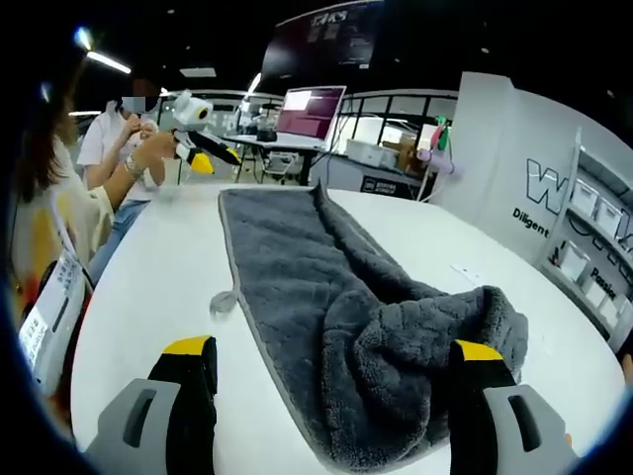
In this image, the depth of the spot at pixel [351, 127] is roughly 196.7 inches.
In this image, the depth of the towel at pixel [396, 336] is roughly 5.0 inches.
The Euclidean distance from the towel at pixel [396, 336] to the lit monitor at pixel [312, 107] measures 32.3 inches.
